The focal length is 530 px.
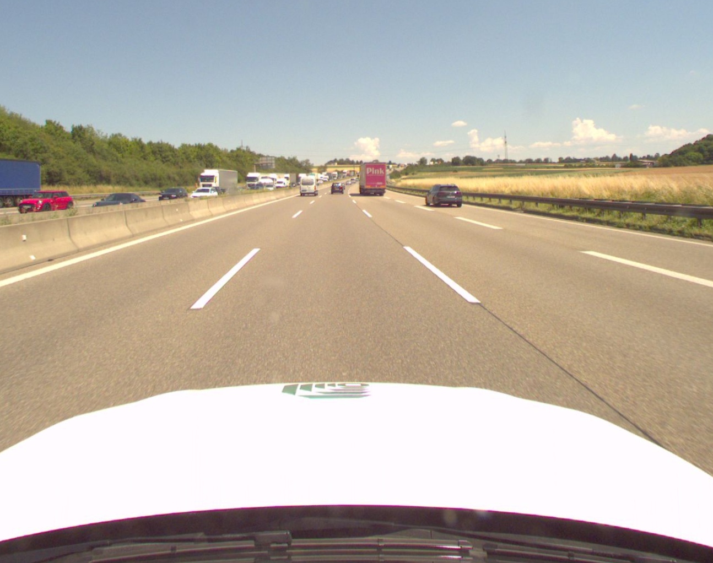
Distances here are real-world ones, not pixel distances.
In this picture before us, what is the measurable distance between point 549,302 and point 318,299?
115 inches

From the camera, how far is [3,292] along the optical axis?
25.1ft

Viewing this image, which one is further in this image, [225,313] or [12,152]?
[12,152]

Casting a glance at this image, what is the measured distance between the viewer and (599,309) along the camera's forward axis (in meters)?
6.69

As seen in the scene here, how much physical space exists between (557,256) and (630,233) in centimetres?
656

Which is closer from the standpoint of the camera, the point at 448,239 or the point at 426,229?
the point at 448,239

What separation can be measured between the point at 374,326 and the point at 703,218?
1423cm

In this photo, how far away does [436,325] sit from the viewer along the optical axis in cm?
584

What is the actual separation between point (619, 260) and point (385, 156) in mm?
52120

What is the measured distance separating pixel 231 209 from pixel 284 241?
1726 cm

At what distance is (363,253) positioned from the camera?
462 inches

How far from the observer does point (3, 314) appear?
6.37 meters

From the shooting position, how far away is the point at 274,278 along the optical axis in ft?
28.6

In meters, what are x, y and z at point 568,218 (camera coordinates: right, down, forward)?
(8.56, -2.63, 22.36)

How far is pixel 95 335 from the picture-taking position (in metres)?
5.46

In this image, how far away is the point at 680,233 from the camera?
15536 mm

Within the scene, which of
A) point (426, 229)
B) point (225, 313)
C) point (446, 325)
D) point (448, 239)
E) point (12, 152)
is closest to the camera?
point (446, 325)

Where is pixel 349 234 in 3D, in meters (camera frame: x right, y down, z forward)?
(-0.24, -1.43, 16.05)

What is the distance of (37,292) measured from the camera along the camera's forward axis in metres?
7.58

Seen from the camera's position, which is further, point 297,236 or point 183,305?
point 297,236

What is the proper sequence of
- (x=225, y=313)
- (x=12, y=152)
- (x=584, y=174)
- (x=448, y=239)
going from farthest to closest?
(x=12, y=152), (x=584, y=174), (x=448, y=239), (x=225, y=313)

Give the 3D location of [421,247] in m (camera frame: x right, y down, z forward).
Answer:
(1.48, -0.82, 12.66)

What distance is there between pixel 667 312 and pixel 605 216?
49.2 ft
